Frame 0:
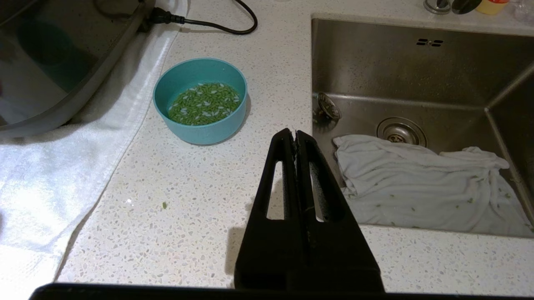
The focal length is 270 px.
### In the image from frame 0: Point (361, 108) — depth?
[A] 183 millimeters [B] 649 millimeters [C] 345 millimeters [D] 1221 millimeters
B

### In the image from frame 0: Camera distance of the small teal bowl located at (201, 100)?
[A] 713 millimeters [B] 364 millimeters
B

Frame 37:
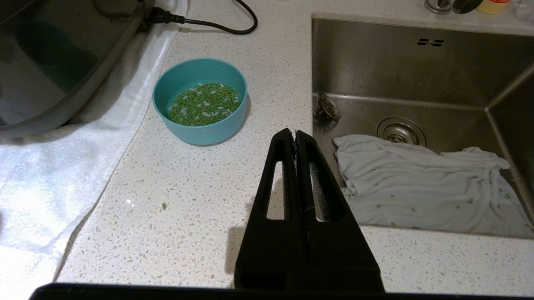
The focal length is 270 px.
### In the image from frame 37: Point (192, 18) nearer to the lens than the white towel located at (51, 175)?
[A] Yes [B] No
B

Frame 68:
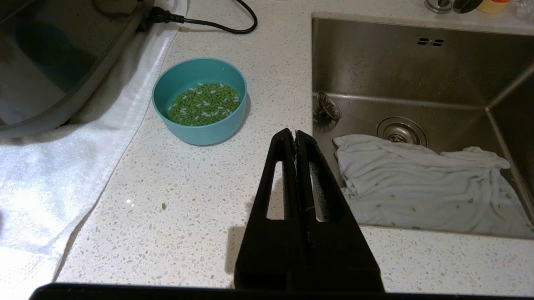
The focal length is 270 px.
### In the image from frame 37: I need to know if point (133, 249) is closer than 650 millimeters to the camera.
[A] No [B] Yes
B

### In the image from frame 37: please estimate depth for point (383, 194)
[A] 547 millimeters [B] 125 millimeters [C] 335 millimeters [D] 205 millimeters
A

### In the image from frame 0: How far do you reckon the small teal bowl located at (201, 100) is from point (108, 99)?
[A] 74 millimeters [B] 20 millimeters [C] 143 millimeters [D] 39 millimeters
C

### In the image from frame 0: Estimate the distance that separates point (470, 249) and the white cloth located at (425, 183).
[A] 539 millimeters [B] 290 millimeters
B

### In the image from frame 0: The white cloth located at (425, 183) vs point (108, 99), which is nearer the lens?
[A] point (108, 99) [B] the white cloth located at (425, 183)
A

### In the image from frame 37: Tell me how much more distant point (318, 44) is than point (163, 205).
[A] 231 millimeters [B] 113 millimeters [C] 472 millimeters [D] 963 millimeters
A

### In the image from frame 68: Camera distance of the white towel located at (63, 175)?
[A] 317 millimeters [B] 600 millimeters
A

